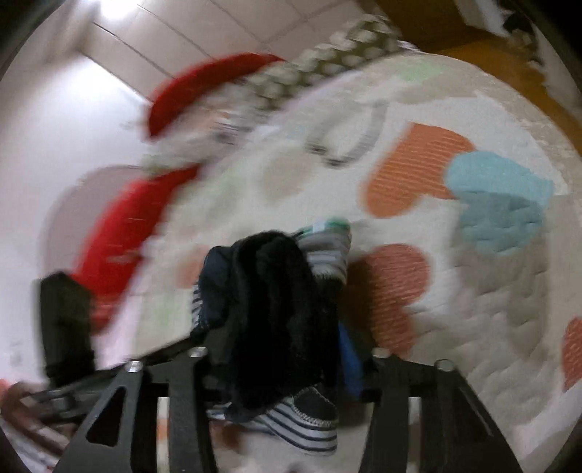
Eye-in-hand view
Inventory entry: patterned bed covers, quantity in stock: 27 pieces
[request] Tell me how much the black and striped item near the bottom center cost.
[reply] I can't tell its price from the photo.
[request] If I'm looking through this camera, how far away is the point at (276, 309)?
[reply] 0.110 metres
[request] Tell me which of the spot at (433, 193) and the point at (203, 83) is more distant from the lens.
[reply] The point at (203, 83)
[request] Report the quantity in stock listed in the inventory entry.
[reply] The inventory entry lists 27 pieces in stock.
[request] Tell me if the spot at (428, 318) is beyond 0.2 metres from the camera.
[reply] No
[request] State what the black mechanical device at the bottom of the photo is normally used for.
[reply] It is normally used for grasping and holding objects.
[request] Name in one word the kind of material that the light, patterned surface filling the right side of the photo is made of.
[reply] Fabric
